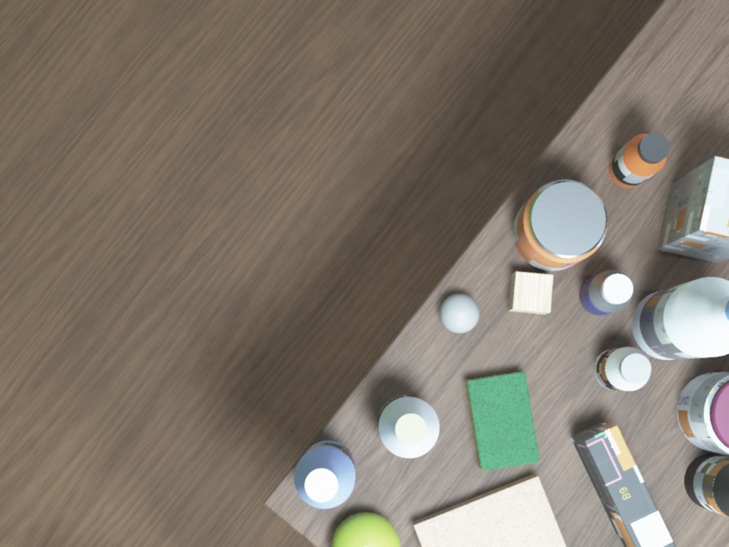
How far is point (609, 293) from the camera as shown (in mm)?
1312

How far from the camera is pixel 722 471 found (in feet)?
4.194

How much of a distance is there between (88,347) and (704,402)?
1.112m

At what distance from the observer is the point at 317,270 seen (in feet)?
6.869

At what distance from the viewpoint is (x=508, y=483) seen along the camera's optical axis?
55.11 inches

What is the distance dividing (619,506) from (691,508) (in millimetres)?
132

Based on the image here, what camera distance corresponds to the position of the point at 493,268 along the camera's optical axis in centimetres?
142.2

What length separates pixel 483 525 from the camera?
4.476 feet

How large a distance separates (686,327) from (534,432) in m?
0.235

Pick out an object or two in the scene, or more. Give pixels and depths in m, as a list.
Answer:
- block [530, 293]: 1.379 m

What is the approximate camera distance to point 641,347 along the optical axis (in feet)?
4.629

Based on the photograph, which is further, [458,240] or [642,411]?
[458,240]

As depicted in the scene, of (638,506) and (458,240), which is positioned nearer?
(638,506)

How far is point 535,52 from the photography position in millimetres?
2124

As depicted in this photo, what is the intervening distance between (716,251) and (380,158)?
0.855 metres

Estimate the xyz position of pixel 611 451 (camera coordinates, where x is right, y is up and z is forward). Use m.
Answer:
(0.252, -0.181, 1.316)

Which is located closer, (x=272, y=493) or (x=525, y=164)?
(x=272, y=493)

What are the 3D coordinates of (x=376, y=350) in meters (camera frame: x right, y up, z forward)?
(0.019, -0.123, 2.083)
